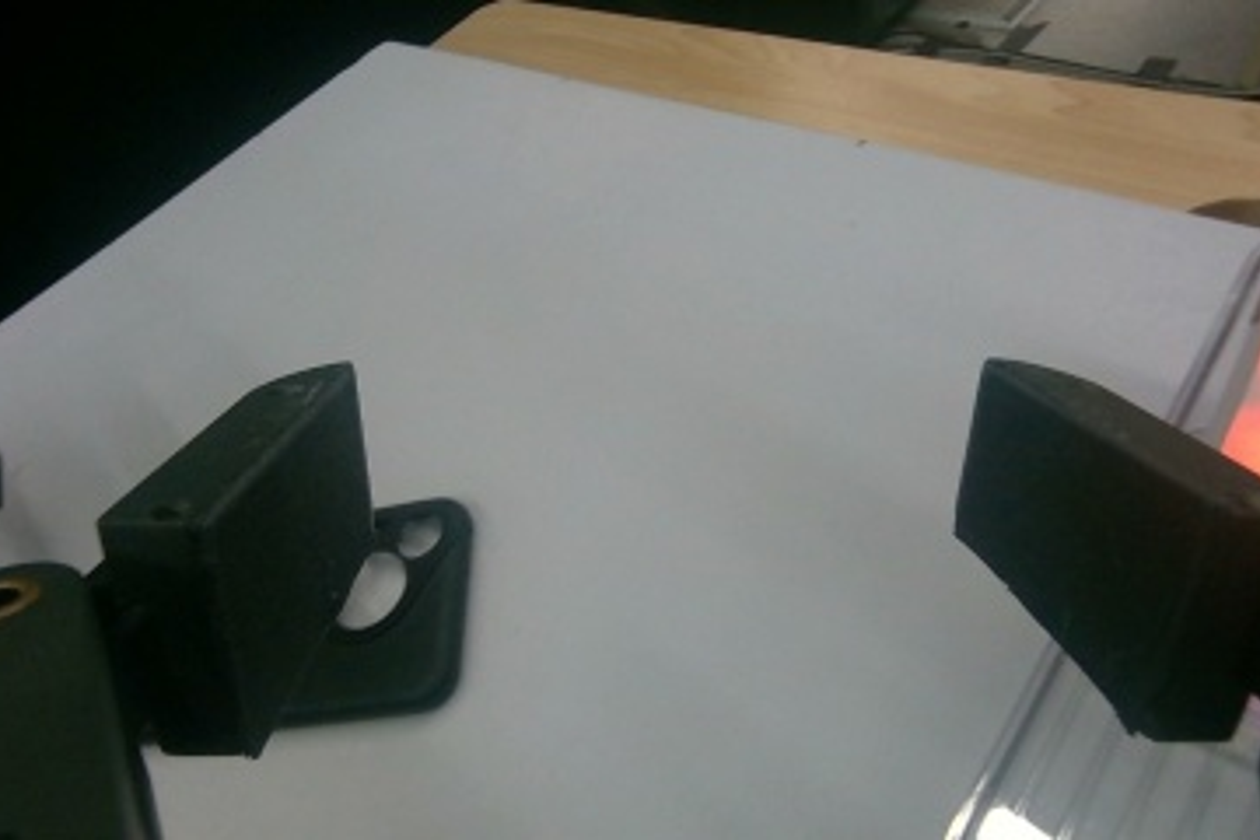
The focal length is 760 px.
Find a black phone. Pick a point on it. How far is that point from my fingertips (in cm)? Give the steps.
Where the fingertips would meet: at (671, 463), depth ≈ 11.2 cm
Black phone: at (397, 631), depth ≈ 25.0 cm
Forward = object depth - fingertip depth = 25.0 - 11.2 = 13.8 cm
Right of the fingertips ≈ -7.9 cm
Down from the fingertips ≈ 6.4 cm
Distance = sqrt(forward^2 + right^2 + down^2) = sqrt(13.8^2 + (-7.9)^2 + 6.4^2) = 17.1 cm
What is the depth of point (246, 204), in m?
0.483
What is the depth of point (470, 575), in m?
0.270
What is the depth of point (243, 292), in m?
0.422
